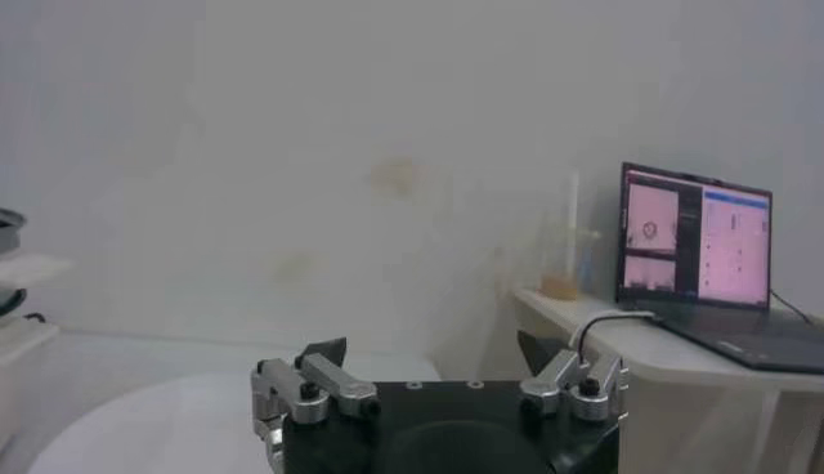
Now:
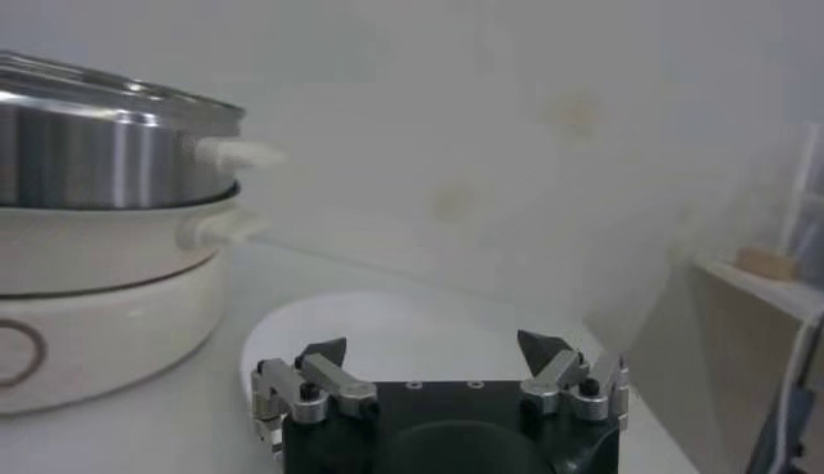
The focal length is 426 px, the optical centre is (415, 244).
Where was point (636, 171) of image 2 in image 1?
[452, 222]
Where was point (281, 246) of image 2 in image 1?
[114, 333]
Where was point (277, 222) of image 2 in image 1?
[107, 308]
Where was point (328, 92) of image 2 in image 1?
[151, 174]
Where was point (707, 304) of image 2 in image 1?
[530, 327]
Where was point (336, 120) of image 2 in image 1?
[163, 200]
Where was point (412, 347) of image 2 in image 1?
[243, 421]
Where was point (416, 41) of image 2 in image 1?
[236, 123]
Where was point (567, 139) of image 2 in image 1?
[388, 200]
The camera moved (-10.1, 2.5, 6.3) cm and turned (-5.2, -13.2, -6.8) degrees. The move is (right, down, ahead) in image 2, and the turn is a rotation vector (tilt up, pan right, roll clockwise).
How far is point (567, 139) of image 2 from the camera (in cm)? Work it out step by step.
Match in image 1: (388, 200)
Lens distortion: small
With the camera's turn undone = (388, 200) rotated by (5.2, 13.2, 6.8) degrees = (495, 162)
Shift in x = 495 - 567 = -72 px
Pixels from centre = 495 - 415 = 80 px
Depth = (focal length * move right - pixels from centre * move ahead) / shift = (426 * (-10.1) - 80 * 6.3) / (-72) = (-4302.6 - 504) / (-72) = -4806.6 / (-72) = 66.8 cm
